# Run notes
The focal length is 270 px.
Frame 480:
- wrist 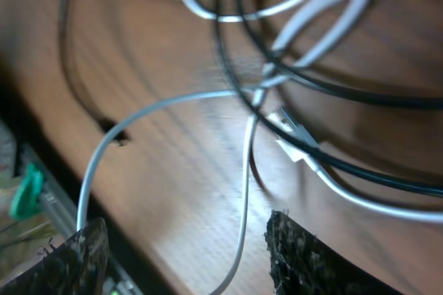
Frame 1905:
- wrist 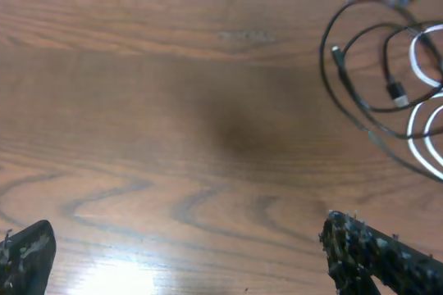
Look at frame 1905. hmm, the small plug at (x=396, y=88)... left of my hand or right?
That's right.
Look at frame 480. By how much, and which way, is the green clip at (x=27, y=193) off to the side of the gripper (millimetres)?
It comes to 166 mm left.
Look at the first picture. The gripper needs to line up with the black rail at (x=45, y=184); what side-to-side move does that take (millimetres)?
142 mm left, approximately.
